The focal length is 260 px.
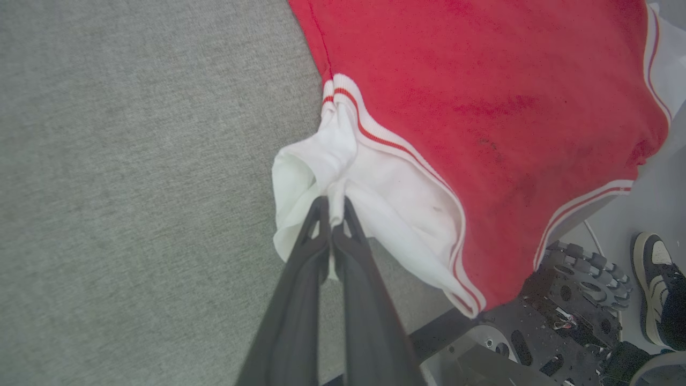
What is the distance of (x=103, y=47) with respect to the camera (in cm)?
13.0

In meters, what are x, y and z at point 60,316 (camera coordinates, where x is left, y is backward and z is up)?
(0.132, -0.114, -0.062)

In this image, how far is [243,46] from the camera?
0.147 metres

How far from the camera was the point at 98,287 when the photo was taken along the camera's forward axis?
11.9 centimetres

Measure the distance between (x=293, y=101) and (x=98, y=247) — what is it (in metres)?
0.122

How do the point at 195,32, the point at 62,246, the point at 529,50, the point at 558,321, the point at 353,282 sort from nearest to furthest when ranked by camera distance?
1. the point at 353,282
2. the point at 62,246
3. the point at 195,32
4. the point at 529,50
5. the point at 558,321

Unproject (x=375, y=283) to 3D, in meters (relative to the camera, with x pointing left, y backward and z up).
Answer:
(-0.009, -0.066, -0.025)

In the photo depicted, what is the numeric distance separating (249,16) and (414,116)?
0.375ft

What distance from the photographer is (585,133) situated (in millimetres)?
183

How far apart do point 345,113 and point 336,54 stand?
0.145 ft

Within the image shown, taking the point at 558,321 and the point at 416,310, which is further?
the point at 558,321

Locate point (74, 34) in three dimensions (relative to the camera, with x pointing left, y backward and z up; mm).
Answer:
(140, -128, 79)

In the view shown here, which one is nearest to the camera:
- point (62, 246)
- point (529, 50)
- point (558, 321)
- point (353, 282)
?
point (353, 282)

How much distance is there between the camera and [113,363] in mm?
119

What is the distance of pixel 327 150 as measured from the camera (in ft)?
0.422

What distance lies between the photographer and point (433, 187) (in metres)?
0.154

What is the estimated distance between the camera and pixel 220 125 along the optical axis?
5.47 inches

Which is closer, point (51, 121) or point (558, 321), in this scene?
point (51, 121)

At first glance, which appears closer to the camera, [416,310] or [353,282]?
[353,282]

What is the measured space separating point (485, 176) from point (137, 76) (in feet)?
0.675

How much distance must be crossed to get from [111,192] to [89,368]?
85mm

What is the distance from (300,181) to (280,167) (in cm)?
1.2

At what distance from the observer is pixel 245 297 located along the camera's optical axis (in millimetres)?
137
